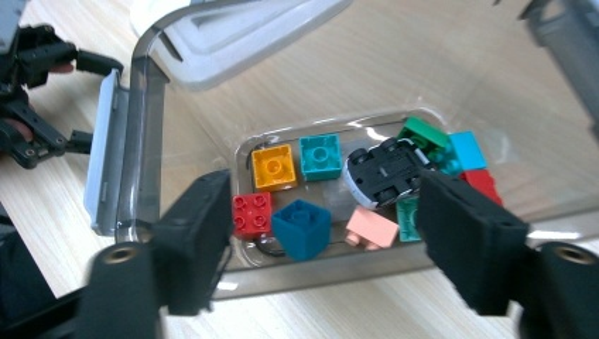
In this photo, which edge of the orange brick seen at (274,167) faces toward the upturned toy car: left or right? -> right
Viewing this photo upside down, on which side of the upturned toy car does the red brick seen at (252,213) appear: left or right? -> right
Dragging the mouse pointer from the orange brick seen at (274,167) to the pink brick seen at (372,229) in this image, which way would it move, left or right? -> right
